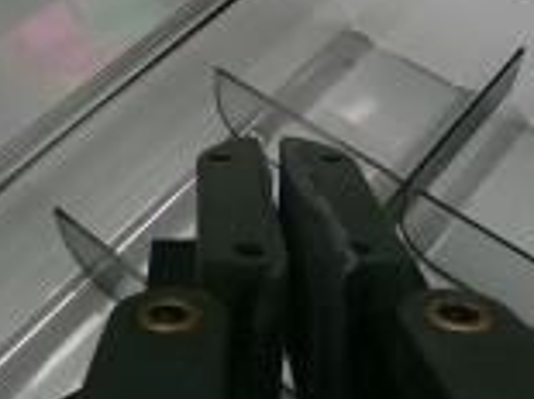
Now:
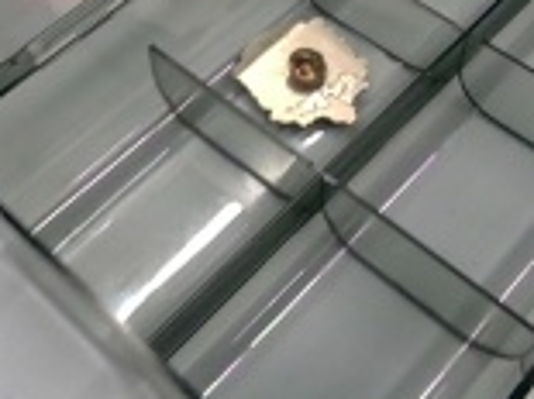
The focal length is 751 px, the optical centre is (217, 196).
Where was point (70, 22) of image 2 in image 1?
out of view
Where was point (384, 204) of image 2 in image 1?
hidden
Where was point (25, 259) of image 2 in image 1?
out of view
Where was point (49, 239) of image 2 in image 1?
out of view
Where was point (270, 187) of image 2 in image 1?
hidden
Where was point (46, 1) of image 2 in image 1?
out of view
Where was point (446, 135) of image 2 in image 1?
hidden
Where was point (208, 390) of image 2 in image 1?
out of view
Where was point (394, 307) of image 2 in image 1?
out of view
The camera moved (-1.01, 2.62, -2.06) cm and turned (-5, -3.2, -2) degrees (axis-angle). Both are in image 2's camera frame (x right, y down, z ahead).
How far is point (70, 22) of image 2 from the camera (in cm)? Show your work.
Same point in image 1: out of view, so can't triangulate
Estimated depth ≈ 17.7 cm
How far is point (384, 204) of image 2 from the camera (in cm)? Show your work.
Same point in image 1: hidden, so can't triangulate
Estimated depth ≈ 19.9 cm
